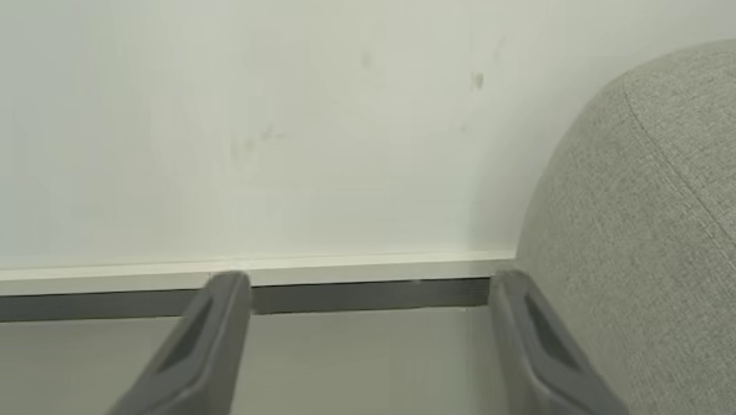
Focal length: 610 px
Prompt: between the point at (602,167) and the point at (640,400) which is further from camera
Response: point at (602,167)

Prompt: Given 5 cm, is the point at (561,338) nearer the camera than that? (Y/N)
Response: N

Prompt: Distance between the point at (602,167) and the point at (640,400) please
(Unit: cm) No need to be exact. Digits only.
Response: 12

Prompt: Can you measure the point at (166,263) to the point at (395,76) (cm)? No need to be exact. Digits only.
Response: 29

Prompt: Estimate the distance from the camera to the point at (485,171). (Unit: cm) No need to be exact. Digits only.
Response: 53

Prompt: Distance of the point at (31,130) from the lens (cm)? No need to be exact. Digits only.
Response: 53

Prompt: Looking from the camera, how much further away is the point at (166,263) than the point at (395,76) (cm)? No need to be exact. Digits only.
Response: 11

